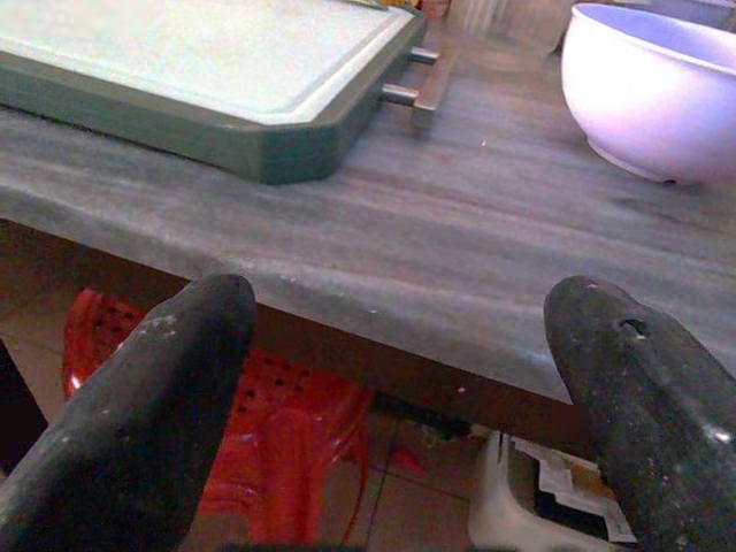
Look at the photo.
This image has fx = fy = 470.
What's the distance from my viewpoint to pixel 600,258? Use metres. 0.18 metres
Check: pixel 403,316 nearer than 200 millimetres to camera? yes
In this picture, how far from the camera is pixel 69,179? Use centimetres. 16 centimetres
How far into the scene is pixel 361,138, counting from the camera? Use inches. 9 inches
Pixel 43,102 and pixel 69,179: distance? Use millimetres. 42 millimetres
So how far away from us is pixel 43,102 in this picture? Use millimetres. 177 millimetres
